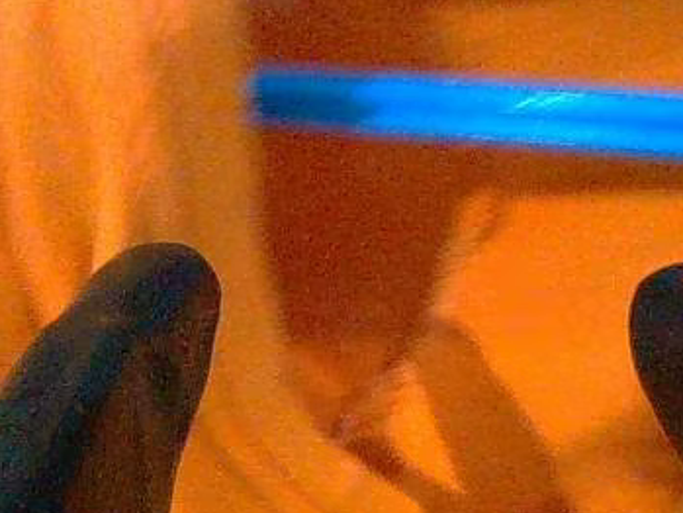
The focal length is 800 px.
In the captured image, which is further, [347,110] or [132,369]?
[347,110]

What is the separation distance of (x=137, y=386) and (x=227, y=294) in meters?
0.031

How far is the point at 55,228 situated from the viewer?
0.107 metres

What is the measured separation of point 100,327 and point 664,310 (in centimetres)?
6.4

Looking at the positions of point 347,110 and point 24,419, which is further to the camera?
point 347,110

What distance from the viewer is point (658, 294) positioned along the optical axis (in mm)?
93

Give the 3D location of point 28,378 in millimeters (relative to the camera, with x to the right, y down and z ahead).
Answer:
(-27, 10, 68)

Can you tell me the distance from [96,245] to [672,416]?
0.077m

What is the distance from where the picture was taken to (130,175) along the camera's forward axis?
0.099 meters

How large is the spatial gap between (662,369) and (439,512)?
0.066m

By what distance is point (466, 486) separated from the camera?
0.494ft

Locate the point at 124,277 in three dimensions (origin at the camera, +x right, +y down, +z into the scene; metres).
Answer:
(-0.024, 0.002, 0.087)

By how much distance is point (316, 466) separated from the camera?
14.6 centimetres

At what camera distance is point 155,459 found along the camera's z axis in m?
0.087

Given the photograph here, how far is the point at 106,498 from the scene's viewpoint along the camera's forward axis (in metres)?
0.074

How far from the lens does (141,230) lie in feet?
0.339

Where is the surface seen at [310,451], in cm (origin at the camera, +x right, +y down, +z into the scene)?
(-0.6, 3.7, 14.9)

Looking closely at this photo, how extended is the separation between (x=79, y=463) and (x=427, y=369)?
0.093m

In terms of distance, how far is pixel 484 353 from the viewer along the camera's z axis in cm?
14.7
